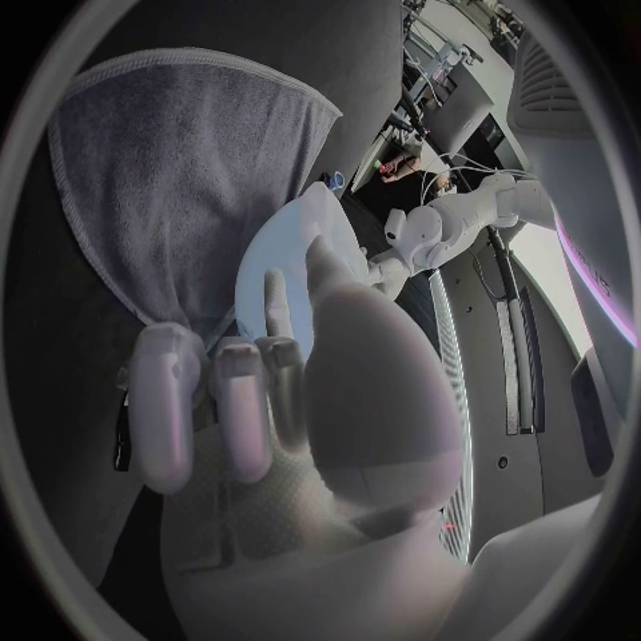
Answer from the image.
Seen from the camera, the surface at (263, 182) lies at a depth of 16.0 centimetres.
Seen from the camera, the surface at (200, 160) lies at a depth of 7.9 centimetres.
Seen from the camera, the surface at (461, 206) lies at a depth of 28.2 centimetres.
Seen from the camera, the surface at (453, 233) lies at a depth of 28.2 centimetres.
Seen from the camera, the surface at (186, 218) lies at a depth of 10.0 centimetres.
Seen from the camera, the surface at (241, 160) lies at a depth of 11.4 centimetres.
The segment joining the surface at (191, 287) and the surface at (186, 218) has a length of 6.6 centimetres.
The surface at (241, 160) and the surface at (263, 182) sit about 4.8 centimetres from each other.
